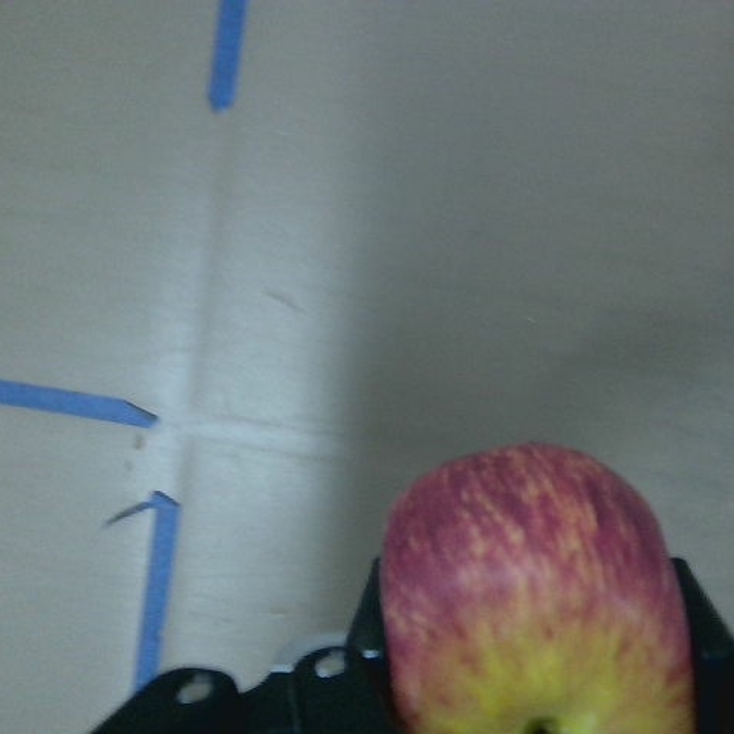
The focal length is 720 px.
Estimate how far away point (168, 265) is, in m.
0.271
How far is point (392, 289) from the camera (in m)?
0.270
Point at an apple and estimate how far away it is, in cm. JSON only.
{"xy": [534, 612], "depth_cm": 11.1}
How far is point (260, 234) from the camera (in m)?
0.268
